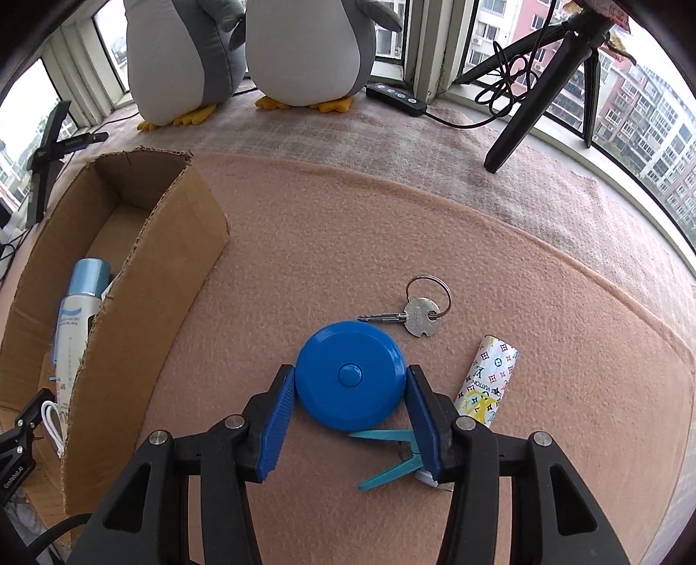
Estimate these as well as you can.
dist the pink fleece cloth near (391, 226) to the patterned cylindrical tube near (487, 378)?
10.3 centimetres
Between the teal clothes peg near (395, 473) and the spot at (273, 404), what's the distance?
6.1 centimetres
What is the depth value of the patterned cylindrical tube near (487, 378)?
11.6 centimetres
I'm wondering how far the spot at (381, 73) is from the round blue plastic tape measure near (348, 376).
32.0 centimetres
Need the closer of the teal clothes peg near (395, 473) and the spot at (375, 261) to the camera.
the teal clothes peg near (395, 473)
the camera and the pink fleece cloth near (391, 226) less than 6.5 centimetres apart?
no
Can you tell how far the round blue plastic tape measure near (348, 376) is from the camera?
10.6 centimetres
